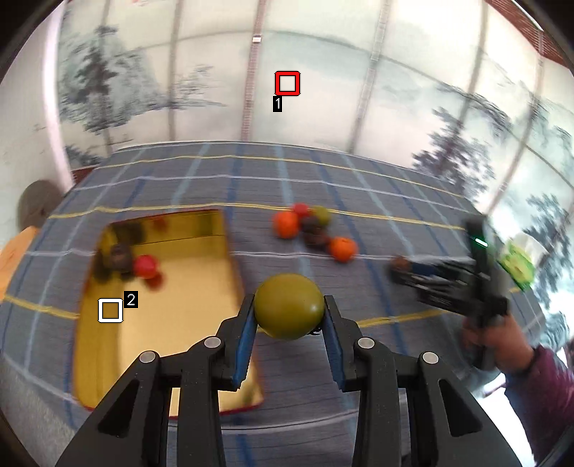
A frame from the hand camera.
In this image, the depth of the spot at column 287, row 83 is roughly 74 cm.
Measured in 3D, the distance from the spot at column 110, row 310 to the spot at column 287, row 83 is 95 cm.
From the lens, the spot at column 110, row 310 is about 20 cm away.
